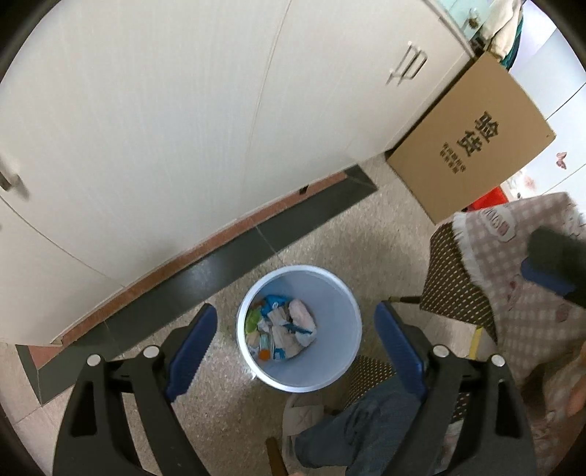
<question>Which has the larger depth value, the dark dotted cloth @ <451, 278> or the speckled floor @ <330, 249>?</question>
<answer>speckled floor</answer>
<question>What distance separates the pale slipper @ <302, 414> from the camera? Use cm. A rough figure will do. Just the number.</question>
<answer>50</answer>
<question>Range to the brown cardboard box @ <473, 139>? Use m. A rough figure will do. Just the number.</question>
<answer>0.65</answer>
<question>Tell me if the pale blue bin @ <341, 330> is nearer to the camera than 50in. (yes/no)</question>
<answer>Yes</answer>
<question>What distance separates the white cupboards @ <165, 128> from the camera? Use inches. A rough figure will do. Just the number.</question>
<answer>9</answer>
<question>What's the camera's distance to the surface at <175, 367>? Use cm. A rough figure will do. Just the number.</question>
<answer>7</answer>
